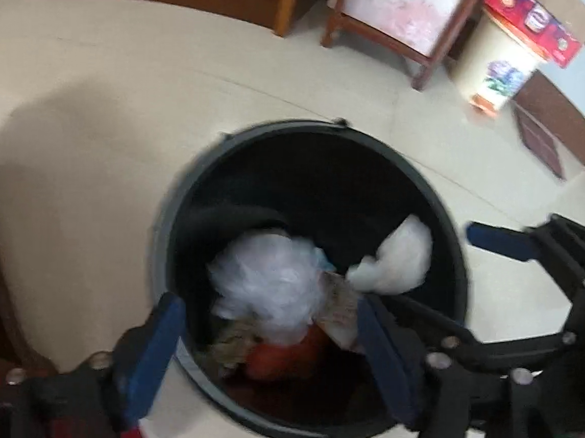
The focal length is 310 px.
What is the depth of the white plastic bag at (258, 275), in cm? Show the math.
Physical size ~ 12.3 cm
Opposite edges: (219, 256), (319, 307)
Apparent size = sqrt((319 - 219)**2 + (307 - 256)**2) = 112 px
Depth = focal length * physical size / apparent size = 310 * 12.3 / 112 = 34.0 cm
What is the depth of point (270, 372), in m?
0.320
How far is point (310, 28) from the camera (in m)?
0.786
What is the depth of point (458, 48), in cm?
87.9
